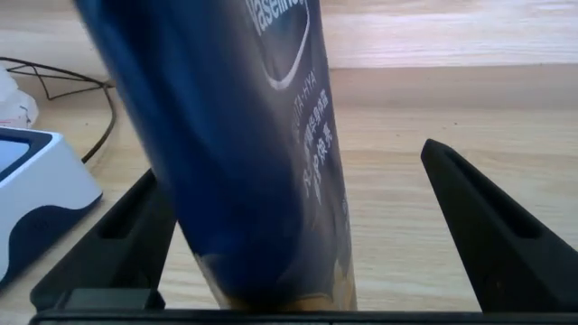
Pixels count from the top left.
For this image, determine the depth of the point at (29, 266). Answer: Roughly 21.6 cm
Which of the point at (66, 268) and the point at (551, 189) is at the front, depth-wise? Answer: The point at (66, 268)
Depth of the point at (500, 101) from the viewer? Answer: Roughly 33.2 cm
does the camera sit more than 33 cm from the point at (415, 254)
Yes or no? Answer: No
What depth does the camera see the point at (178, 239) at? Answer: Roughly 22.4 cm
